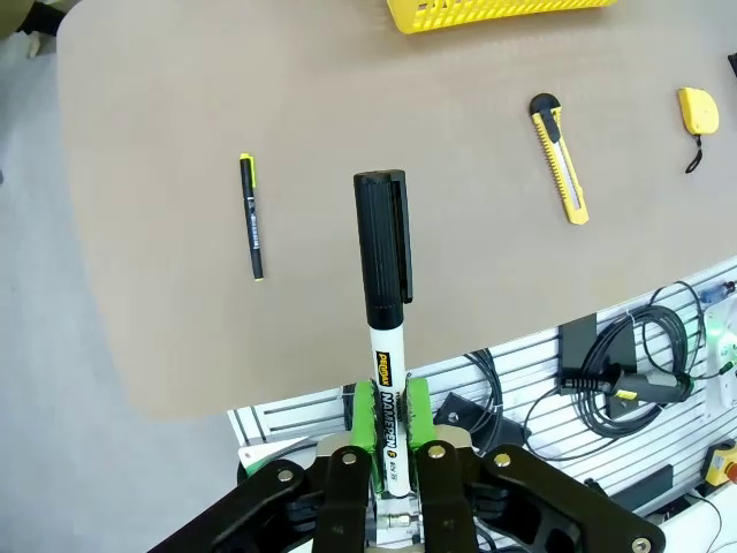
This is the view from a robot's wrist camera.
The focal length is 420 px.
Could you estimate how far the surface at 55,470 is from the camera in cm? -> About 150.4 centimeters.
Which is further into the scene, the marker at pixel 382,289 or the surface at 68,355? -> The surface at 68,355.
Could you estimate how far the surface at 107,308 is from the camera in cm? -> About 44.3 centimeters.
